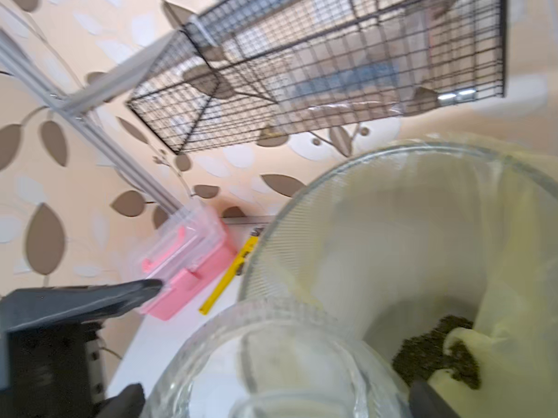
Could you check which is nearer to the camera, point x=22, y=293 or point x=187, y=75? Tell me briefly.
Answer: Point x=22, y=293 is nearer.
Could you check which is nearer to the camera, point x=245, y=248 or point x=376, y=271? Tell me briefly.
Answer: Point x=376, y=271 is nearer.
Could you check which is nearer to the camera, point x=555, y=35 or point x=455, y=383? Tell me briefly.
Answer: Point x=455, y=383 is nearer.
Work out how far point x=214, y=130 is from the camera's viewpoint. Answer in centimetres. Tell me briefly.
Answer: Estimated at 58.7 cm.
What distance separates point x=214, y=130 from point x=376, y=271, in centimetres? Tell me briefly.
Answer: I'd say 37.4 cm.
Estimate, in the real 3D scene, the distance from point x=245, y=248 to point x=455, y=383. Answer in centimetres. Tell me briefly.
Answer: Just about 52.8 cm.
